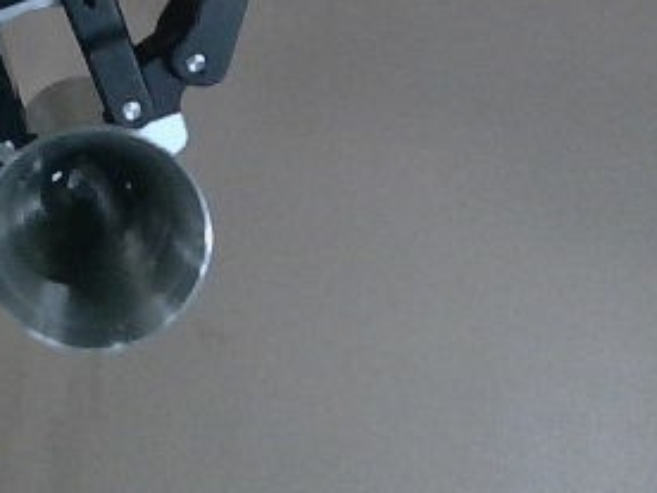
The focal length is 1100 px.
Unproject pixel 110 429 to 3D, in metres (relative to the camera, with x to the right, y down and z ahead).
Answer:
(-0.084, 0.071, 0.422)

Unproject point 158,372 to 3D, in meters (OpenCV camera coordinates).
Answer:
(-0.065, 0.049, 0.424)

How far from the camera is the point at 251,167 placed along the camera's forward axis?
16.70 inches

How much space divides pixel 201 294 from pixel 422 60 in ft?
0.411

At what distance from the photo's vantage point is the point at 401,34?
0.431 m

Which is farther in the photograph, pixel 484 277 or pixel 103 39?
pixel 484 277

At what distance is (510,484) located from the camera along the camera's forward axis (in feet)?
1.489

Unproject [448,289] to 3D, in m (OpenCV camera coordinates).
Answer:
(0.046, 0.016, 0.443)

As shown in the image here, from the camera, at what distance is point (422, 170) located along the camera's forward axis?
0.437 metres

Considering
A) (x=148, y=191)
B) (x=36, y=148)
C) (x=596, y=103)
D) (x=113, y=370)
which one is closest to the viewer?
(x=36, y=148)

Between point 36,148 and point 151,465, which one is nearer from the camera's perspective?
point 36,148

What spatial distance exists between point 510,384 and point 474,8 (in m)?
0.148

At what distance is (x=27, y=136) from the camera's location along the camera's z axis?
0.250 metres

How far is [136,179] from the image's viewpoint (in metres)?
0.234

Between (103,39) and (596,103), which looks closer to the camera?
(103,39)

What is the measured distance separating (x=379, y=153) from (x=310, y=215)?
0.036 metres

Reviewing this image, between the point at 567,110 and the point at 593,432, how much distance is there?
5.02 inches

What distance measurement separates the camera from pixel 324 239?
1.417ft

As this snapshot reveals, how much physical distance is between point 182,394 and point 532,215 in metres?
0.154

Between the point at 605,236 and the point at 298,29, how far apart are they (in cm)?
14.7

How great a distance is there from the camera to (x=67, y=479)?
42.0 centimetres

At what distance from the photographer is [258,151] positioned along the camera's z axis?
0.424 meters

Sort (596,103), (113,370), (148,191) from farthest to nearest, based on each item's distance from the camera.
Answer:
(596,103), (113,370), (148,191)
